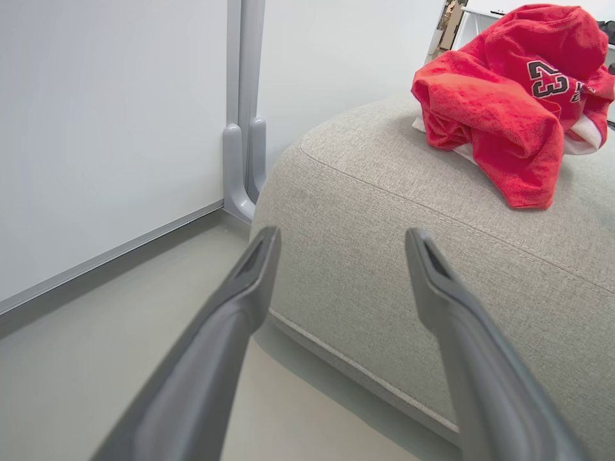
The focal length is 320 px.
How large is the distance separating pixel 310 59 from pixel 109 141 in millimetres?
437

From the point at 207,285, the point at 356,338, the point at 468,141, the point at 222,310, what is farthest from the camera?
the point at 207,285

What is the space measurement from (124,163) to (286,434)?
1.393ft

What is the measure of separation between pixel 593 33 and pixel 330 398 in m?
0.519

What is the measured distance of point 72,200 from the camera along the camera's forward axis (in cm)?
42.0

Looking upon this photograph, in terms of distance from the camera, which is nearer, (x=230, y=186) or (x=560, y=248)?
(x=560, y=248)

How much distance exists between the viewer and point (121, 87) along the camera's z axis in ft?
1.319

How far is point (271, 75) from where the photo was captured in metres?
0.600

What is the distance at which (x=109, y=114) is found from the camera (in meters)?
0.407

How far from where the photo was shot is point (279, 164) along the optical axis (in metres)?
0.360

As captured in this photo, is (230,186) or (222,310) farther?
(230,186)

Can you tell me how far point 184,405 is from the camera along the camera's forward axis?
5.8 cm

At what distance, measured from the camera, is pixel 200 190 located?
0.596 m

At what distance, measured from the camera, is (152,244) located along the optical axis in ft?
2.069

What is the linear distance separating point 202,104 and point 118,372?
1.339 ft

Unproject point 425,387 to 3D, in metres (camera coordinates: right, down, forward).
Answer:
(0.124, 0.165, 0.322)

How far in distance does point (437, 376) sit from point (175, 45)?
1.705 ft

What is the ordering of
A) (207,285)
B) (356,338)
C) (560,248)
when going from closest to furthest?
(560,248)
(356,338)
(207,285)

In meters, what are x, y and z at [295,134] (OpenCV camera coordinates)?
(-0.027, -0.233, 0.761)

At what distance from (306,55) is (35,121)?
488 millimetres

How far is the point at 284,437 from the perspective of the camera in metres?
0.403

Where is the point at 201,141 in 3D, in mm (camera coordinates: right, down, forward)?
(-179, -152, 545)
